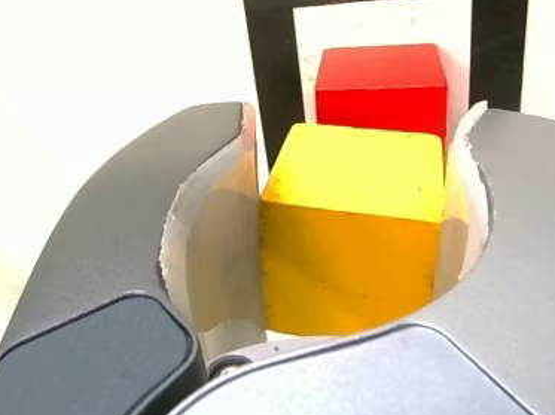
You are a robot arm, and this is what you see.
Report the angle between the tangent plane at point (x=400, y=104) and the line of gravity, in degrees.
87
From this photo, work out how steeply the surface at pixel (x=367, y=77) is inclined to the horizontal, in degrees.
90
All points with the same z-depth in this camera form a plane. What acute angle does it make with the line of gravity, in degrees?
55
